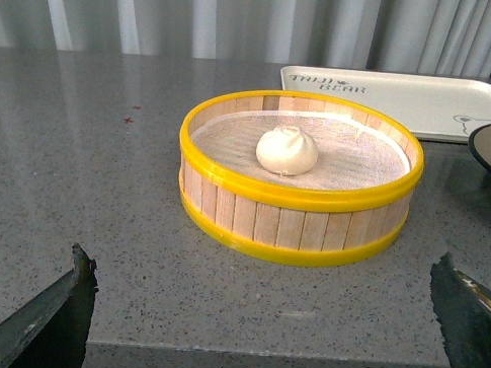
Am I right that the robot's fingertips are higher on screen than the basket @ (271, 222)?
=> No.
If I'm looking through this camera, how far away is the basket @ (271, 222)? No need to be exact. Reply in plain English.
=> About 30 cm from the camera.
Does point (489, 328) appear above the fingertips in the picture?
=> No.
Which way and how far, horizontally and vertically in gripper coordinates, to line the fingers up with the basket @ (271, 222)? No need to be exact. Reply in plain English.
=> Shift 3 cm right and 10 cm down.
